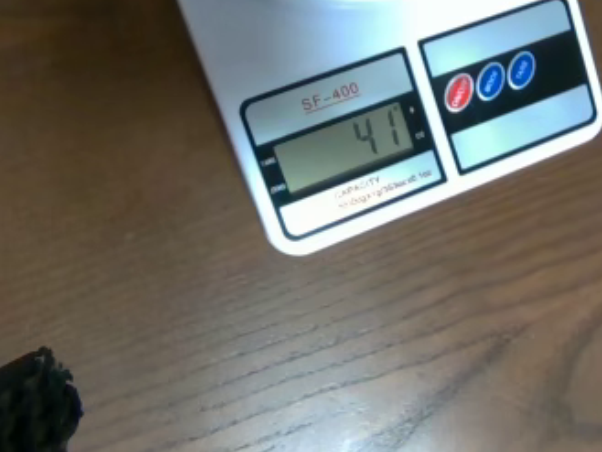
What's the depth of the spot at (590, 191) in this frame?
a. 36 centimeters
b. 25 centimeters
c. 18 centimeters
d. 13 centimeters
b. 25 centimeters

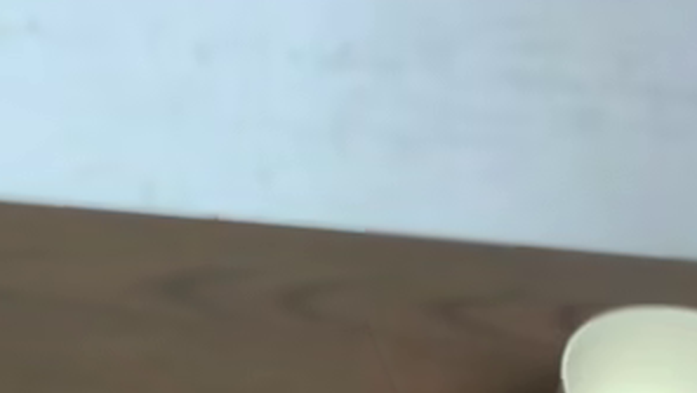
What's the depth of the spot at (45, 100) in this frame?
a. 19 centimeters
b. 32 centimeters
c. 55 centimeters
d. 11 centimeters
c. 55 centimeters

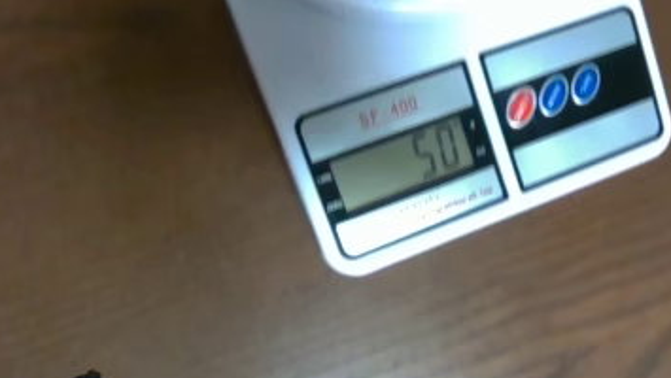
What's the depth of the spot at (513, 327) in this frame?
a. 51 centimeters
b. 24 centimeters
b. 24 centimeters

